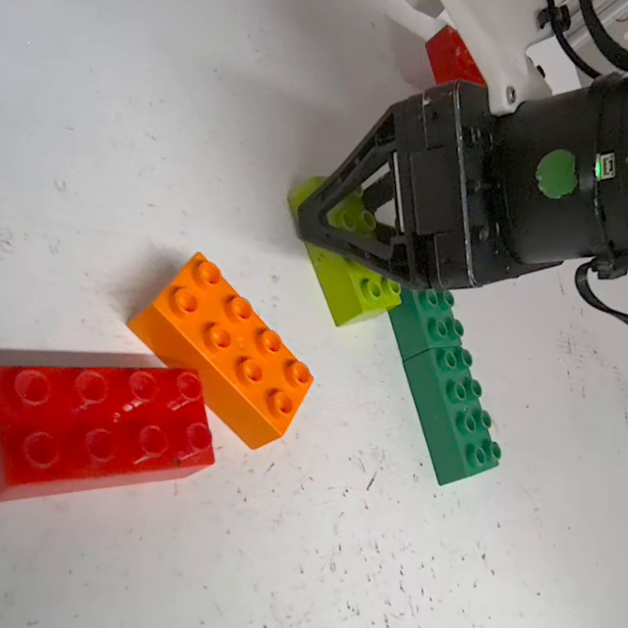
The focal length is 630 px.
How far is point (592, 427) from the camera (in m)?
0.487
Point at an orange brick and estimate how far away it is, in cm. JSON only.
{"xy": [201, 326], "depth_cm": 22.1}
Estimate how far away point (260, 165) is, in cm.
29.7
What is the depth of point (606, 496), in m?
0.469
